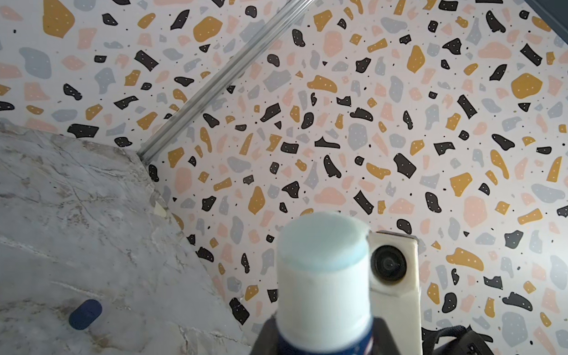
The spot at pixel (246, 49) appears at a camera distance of 0.77 meters.
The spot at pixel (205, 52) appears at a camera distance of 0.72 meters.
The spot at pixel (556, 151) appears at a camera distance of 0.58 meters.
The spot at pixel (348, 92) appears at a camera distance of 0.72 meters.
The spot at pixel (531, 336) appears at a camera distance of 0.56 meters.
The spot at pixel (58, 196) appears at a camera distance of 0.55 meters.
